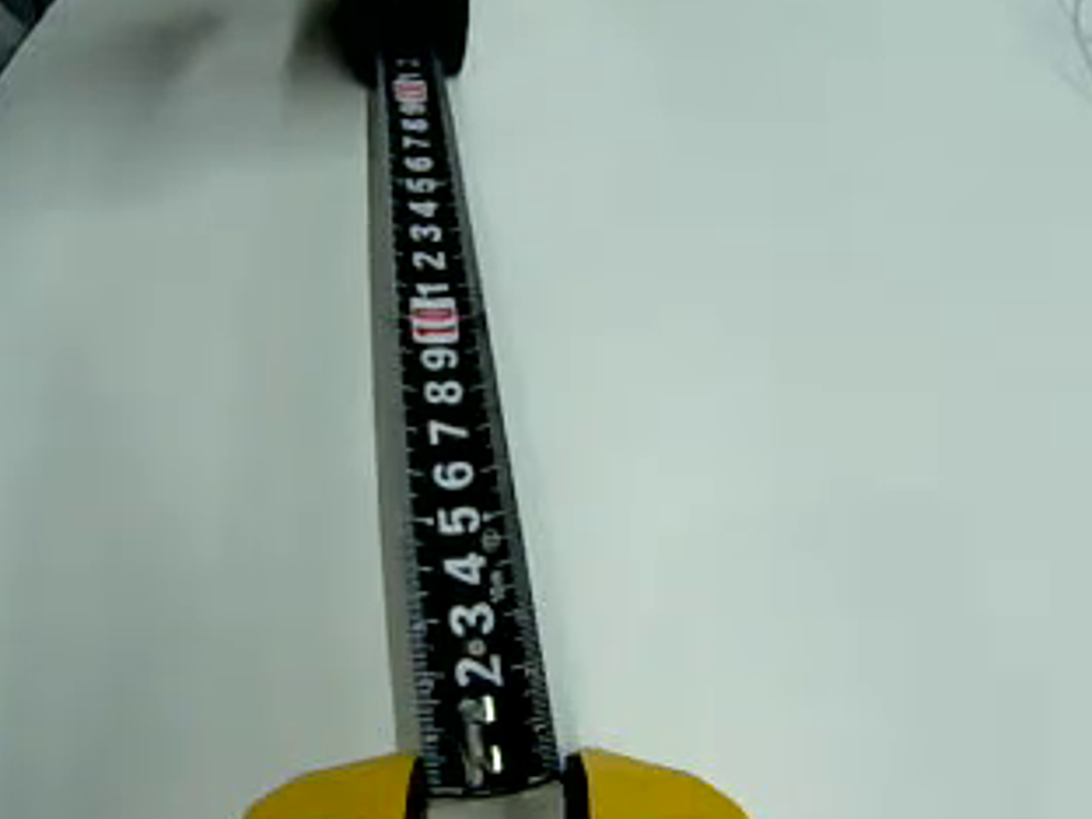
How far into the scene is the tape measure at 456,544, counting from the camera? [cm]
13.1

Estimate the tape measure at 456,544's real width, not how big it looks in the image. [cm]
2.3

